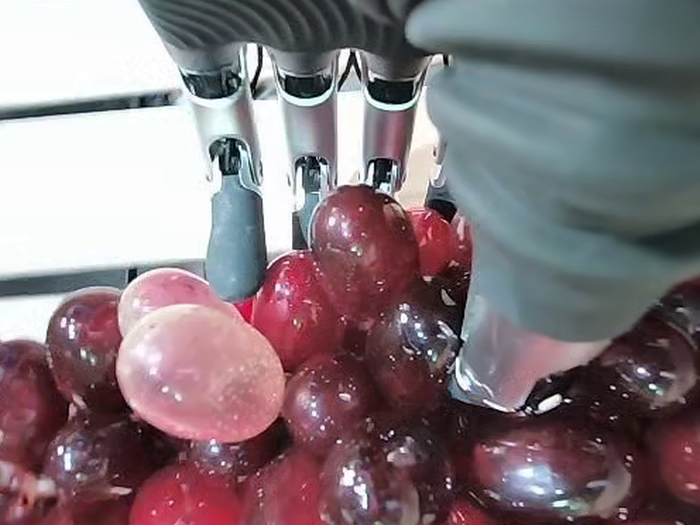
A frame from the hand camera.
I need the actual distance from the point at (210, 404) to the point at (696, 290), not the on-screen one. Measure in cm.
10.4
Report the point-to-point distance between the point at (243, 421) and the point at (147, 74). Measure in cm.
15.5
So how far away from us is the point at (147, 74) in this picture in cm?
18.2
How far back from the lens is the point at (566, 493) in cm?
8.1
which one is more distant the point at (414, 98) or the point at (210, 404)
point at (414, 98)
